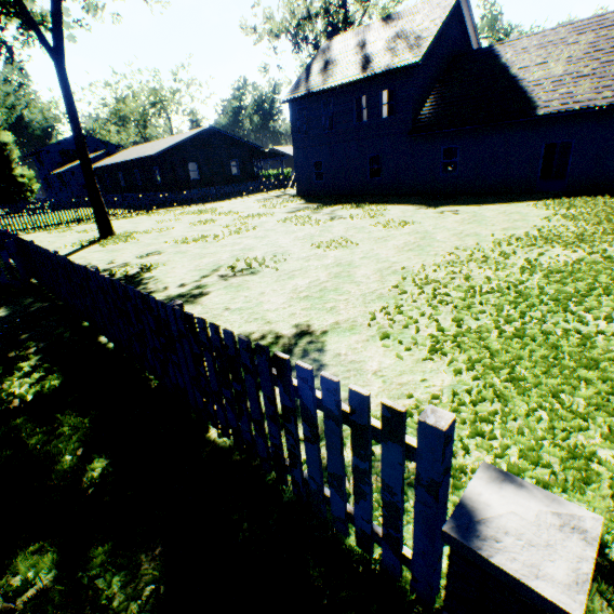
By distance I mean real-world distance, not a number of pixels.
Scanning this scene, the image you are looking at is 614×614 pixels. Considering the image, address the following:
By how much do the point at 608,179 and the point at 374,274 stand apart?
1510 centimetres

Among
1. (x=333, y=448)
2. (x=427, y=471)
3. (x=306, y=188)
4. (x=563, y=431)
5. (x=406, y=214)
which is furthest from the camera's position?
(x=306, y=188)

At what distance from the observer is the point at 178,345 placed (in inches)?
130

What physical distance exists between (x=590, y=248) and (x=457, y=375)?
6488 millimetres

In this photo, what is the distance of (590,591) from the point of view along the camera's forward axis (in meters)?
1.98

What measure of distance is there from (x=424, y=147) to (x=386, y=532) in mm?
22362

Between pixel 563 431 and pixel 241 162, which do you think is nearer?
pixel 563 431

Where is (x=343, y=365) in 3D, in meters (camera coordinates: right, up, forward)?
(0.45, -0.74, 4.35)

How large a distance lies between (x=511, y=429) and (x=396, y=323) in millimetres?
2431

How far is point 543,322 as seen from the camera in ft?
16.1

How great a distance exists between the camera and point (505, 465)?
2.83 meters

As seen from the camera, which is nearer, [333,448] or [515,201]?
[333,448]

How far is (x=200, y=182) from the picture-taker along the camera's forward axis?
34.7m

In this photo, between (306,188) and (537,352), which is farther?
(306,188)

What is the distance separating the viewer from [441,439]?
4.88 feet

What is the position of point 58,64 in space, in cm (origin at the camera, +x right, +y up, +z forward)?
(-992, 969, 1346)

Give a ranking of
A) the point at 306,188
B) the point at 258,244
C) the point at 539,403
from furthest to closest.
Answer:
the point at 306,188, the point at 258,244, the point at 539,403

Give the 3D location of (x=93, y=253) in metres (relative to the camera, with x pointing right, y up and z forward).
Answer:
(-8.14, 2.04, 12.92)

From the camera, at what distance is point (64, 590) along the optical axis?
86.0 inches

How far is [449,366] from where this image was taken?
4.10 m

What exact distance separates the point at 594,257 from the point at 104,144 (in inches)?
2677

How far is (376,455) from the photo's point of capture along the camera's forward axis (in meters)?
3.01

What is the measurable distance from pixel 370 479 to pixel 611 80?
21299 millimetres
